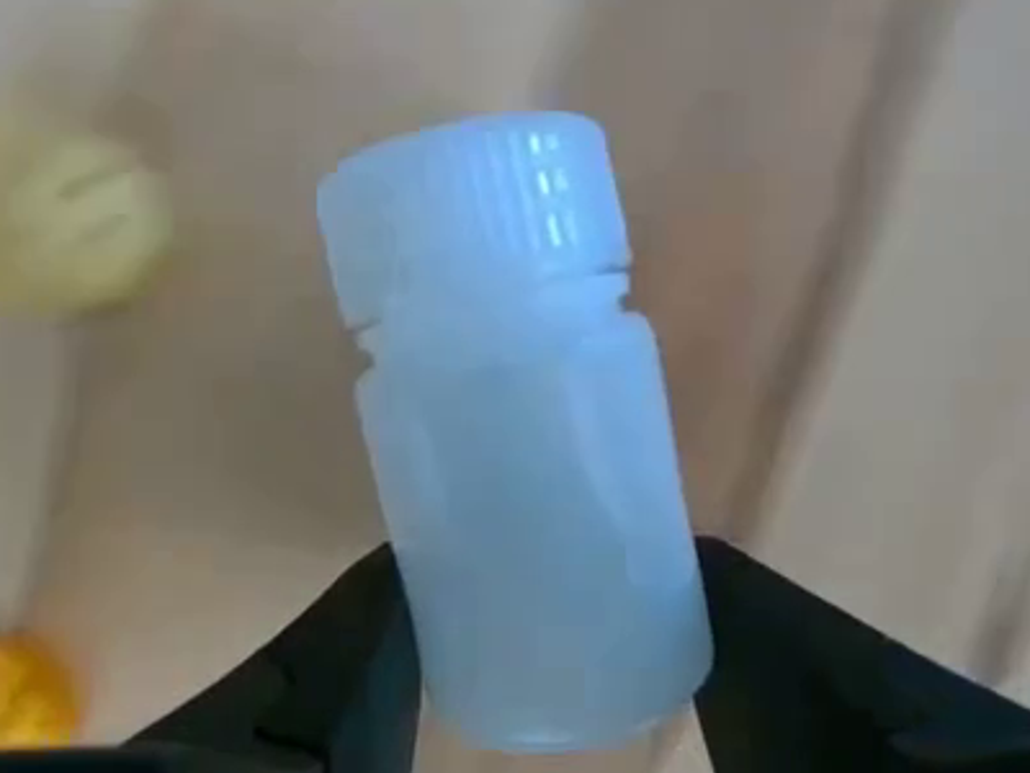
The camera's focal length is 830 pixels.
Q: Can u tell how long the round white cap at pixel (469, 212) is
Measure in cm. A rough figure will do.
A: about 3cm
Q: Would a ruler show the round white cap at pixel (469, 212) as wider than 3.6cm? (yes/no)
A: no
